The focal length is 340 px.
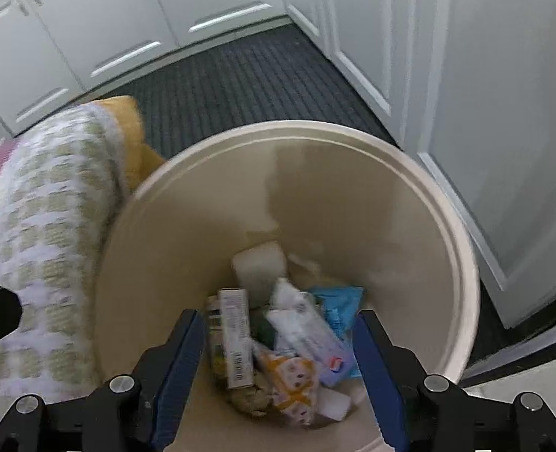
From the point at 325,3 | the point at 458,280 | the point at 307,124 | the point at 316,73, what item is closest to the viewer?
the point at 458,280

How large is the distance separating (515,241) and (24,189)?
59.0cm

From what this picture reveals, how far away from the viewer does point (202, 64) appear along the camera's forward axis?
47.39 inches

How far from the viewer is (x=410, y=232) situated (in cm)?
25.4

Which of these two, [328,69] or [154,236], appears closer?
[154,236]

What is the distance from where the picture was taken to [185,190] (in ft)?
0.943

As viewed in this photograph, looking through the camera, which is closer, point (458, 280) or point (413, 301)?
point (458, 280)

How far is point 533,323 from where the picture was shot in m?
0.443

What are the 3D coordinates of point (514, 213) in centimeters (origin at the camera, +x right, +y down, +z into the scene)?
(34.1, -1.9, 40.1)

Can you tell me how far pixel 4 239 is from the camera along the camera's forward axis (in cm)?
17.9

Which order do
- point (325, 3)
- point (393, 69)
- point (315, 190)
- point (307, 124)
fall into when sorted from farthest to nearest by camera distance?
point (325, 3) > point (393, 69) > point (315, 190) > point (307, 124)

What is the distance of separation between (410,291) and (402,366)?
222 millimetres

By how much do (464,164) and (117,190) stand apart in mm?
514

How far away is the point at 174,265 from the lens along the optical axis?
0.310 m

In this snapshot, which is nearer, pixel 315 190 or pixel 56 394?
pixel 56 394

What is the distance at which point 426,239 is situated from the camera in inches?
9.07

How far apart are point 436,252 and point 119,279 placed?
23.0cm

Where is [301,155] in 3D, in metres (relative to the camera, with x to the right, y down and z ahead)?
(0.019, -0.059, 0.281)

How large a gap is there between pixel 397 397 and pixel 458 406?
0.016 meters

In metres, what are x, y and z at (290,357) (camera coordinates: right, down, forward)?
(0.012, 0.131, 0.320)

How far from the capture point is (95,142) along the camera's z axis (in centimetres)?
22.7

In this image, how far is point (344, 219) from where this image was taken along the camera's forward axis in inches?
12.80

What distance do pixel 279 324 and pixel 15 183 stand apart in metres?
0.292
